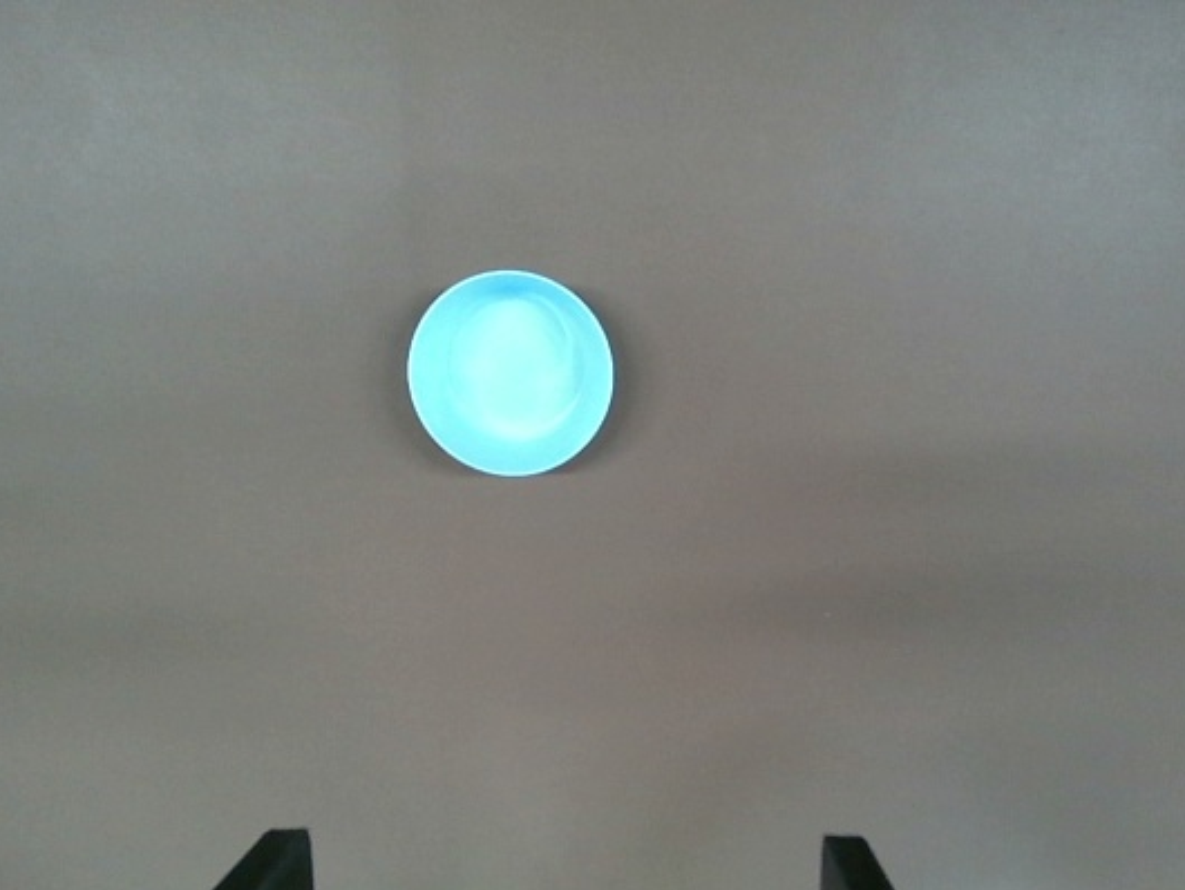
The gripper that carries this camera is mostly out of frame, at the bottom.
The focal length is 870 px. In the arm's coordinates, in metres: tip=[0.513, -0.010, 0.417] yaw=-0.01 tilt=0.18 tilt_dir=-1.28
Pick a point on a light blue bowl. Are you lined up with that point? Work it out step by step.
Light blue bowl: pixel (508, 358)
Where the gripper would land: (572, 456)
Offset right in the picture ≈ -0.040 m
Offset up in the picture ≈ 0.057 m
Picture right, in the arm's axes = (cos(yaw), sin(yaw)) = (cos(-0.01), sin(-0.01)) = (1.000, -0.010)
Picture up, in the arm's axes = (-sin(yaw), cos(yaw)) = (0.010, 1.000)
Move = offset right × picture right + offset up × picture up = -0.040 × (1.000, -0.010) + 0.057 × (0.010, 1.000) = (-0.039, 0.057) m
Goal = tip + move = (0.513, -0.010) + (-0.039, 0.057) = (0.474, 0.047) m
Length of the move = √((-0.039)² + 0.057²) = 0.069 m
Lined up (within 0.02 m)? 0.069 ≥ 0.02, so no
